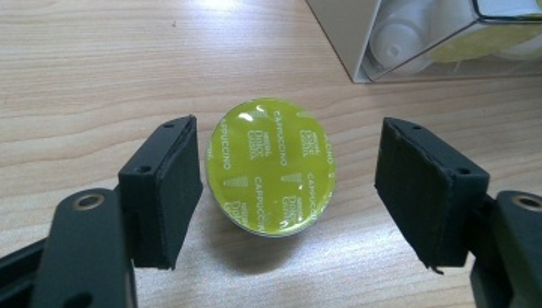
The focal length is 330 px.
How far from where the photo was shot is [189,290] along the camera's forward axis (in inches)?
5.01

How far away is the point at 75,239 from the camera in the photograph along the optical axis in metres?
0.060

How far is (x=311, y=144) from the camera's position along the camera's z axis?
132mm

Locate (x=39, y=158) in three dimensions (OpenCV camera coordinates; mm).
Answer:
(-105, 2, 146)

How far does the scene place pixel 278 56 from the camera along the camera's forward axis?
0.713ft

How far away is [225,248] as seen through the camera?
0.456 feet

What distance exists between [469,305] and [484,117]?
5.18 inches

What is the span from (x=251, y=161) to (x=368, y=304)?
7.8 centimetres

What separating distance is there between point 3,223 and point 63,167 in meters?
0.030

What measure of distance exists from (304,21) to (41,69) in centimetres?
17.5

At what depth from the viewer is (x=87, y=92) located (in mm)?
172

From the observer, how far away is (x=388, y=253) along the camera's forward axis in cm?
15.1

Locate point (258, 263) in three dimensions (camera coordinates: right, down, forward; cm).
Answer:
(-0.5, 4.6, 13.8)

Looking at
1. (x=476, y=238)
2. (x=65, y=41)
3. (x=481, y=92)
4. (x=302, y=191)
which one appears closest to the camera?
(x=476, y=238)

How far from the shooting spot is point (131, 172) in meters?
0.073

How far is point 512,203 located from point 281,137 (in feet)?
0.252

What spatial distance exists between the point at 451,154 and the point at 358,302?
0.082m

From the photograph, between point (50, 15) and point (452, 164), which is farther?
point (50, 15)

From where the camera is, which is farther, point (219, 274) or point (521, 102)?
point (521, 102)

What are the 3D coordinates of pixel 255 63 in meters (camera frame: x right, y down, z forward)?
(-0.010, -0.058, 0.209)

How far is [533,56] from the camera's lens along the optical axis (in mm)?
201

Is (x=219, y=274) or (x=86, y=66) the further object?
(x=86, y=66)

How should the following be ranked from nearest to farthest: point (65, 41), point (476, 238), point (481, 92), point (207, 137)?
point (476, 238)
point (207, 137)
point (65, 41)
point (481, 92)
